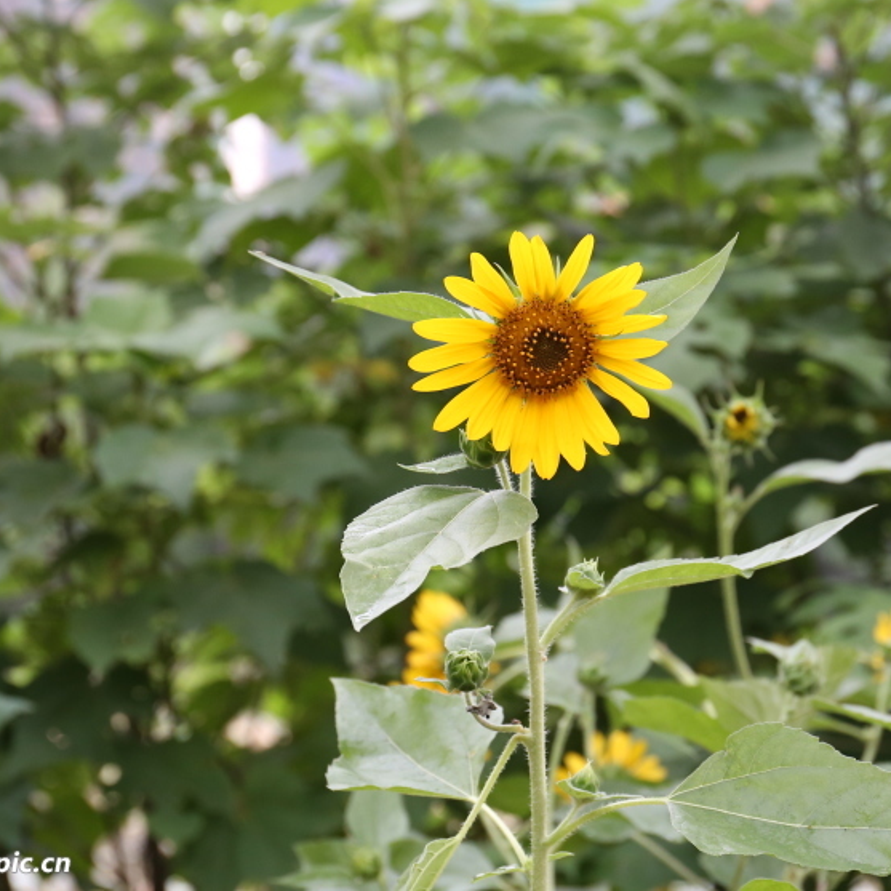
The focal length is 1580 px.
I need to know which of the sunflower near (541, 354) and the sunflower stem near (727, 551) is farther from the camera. The sunflower stem
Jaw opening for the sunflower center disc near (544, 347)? Around 0.036m
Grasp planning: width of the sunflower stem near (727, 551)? Around 0.007m
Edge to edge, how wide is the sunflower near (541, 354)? Around 0.091m
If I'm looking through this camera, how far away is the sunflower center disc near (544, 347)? Around 0.564m
